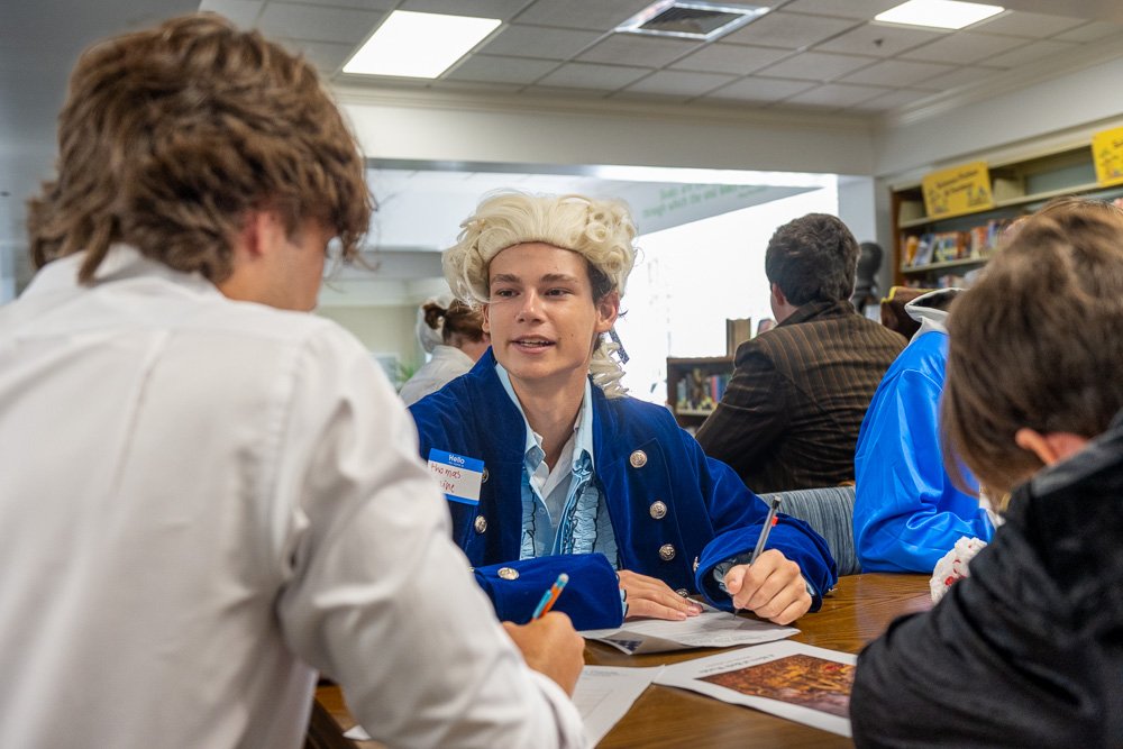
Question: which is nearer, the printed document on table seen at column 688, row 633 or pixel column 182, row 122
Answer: pixel column 182, row 122

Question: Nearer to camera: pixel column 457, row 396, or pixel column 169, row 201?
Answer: pixel column 169, row 201

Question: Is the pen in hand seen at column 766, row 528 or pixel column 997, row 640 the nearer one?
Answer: pixel column 997, row 640

